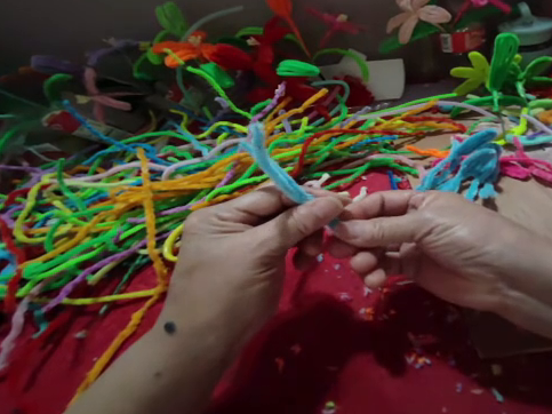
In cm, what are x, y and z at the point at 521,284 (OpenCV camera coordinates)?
(11.6, 4.9, 16.2)

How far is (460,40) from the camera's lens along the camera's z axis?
37.1 centimetres

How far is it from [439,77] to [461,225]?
0.428 m

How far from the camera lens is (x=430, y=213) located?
19.0cm

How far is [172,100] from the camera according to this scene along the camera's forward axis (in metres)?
0.494

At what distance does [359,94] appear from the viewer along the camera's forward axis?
46.8cm

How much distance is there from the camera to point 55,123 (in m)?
0.510

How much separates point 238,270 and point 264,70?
12.86 inches

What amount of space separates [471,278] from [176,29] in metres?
0.465

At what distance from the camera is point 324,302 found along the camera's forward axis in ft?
0.927

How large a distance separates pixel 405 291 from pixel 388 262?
0.059m

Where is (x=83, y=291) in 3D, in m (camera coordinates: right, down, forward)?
(-0.160, 0.091, 0.382)

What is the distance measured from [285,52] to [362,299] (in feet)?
1.387

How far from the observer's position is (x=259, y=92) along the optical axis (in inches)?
17.03

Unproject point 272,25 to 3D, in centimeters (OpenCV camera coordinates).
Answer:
(-0.6, -29.7, 41.6)

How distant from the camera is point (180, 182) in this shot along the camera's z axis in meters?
0.391

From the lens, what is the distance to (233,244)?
19.1 centimetres
